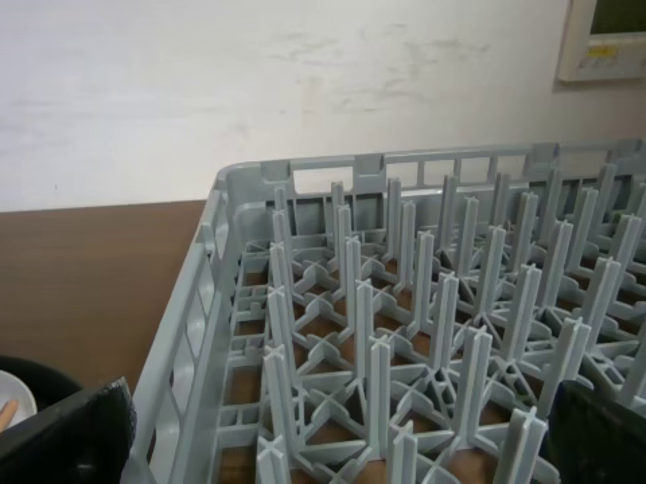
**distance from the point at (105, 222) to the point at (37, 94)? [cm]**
17.6 cm

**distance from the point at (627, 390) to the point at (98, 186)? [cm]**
63.5 cm

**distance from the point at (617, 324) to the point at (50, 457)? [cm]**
38.7 cm

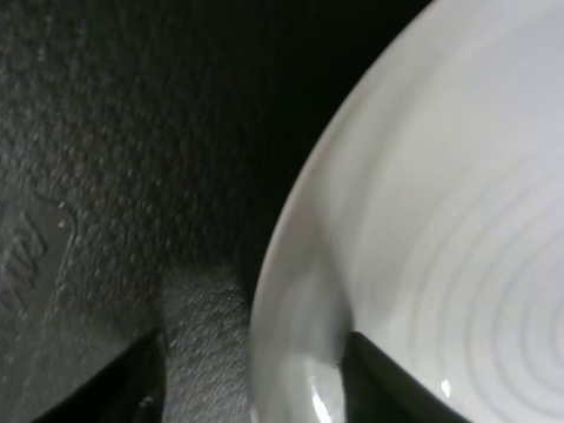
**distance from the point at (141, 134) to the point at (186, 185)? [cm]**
1.5 cm

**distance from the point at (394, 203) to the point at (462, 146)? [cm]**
2.0 cm

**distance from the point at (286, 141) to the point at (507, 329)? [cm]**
7.8 cm

